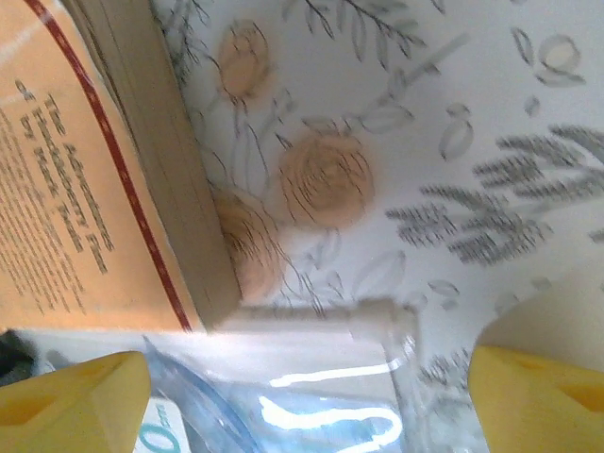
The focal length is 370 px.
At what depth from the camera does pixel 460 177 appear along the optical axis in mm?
84

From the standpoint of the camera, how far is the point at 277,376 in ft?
0.41

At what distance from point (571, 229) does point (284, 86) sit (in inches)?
2.94

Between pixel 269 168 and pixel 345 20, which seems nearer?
pixel 345 20

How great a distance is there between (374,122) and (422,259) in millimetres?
36

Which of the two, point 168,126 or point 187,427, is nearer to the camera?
point 168,126

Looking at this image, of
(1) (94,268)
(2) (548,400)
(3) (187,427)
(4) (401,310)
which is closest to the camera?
(2) (548,400)

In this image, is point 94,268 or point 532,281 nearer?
point 532,281

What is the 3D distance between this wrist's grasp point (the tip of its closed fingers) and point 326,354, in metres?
0.02

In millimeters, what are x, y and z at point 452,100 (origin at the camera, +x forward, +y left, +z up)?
(80, -32, 28)

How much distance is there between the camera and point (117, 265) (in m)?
0.12

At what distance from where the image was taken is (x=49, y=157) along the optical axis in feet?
0.37

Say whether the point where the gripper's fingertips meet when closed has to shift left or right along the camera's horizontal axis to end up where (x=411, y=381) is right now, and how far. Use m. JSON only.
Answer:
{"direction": "right", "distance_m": 0.029}

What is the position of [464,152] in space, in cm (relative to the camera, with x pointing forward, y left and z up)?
(8.2, -3.6, 1.6)

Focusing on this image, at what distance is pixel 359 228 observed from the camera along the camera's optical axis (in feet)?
0.32

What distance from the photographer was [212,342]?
5.34 inches

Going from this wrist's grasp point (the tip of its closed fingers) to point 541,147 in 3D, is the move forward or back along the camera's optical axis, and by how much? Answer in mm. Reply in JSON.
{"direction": "back", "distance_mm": 18}

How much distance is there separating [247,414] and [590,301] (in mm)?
116

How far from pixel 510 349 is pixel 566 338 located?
1.2cm

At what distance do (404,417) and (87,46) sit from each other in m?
0.13

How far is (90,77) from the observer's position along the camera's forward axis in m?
0.09

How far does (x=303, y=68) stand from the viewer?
0.306ft

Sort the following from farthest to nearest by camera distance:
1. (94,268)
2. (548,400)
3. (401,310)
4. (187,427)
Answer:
(187,427) > (94,268) > (401,310) > (548,400)

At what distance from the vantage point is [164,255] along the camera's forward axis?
0.347 ft

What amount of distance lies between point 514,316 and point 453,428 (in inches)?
1.53

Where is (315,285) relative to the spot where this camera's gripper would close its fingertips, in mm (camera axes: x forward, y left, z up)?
(16, -2, 18)

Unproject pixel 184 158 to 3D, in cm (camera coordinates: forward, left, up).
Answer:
(11.0, 3.6, 2.0)
